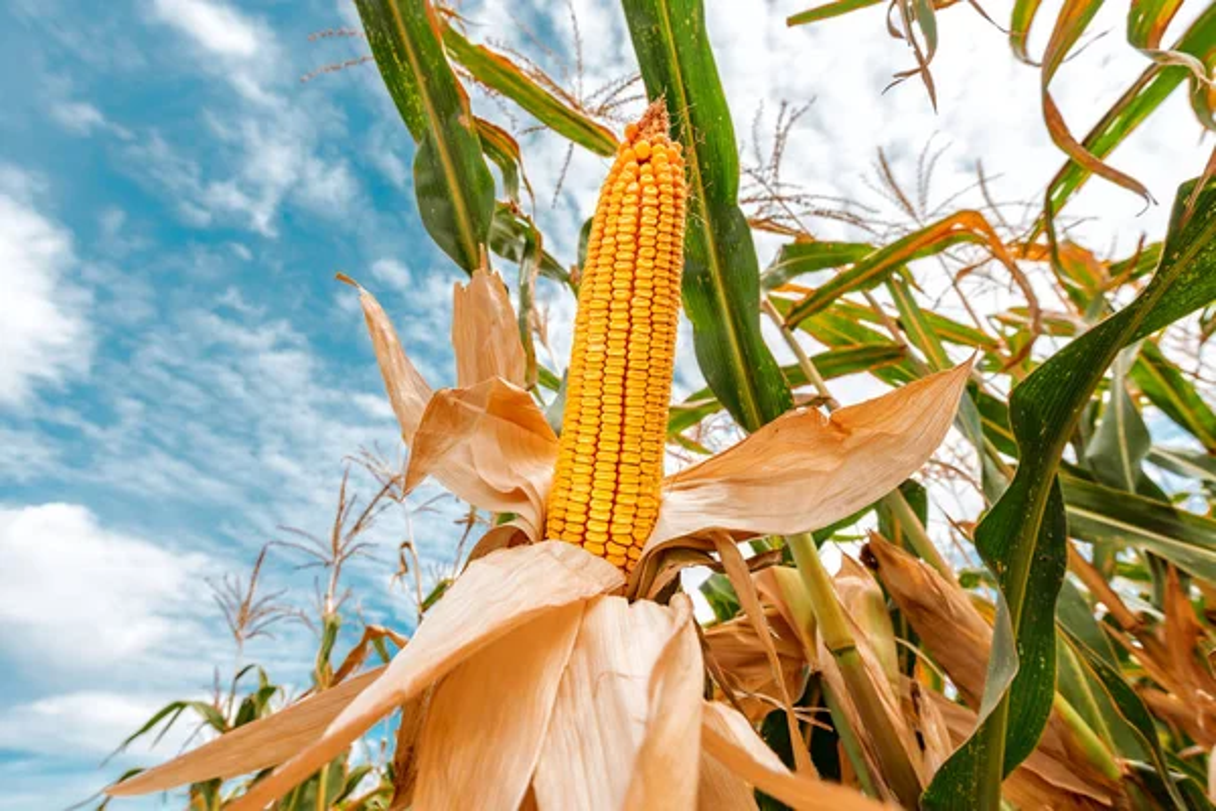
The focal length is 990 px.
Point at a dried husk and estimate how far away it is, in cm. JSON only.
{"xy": [418, 666], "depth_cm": 31.5}
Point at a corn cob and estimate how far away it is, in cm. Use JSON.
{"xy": [623, 353], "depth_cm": 43.2}
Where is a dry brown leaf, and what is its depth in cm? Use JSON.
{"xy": [813, 465], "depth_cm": 41.8}
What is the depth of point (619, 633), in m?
0.35
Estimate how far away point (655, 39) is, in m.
0.53
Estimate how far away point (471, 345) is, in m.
0.46
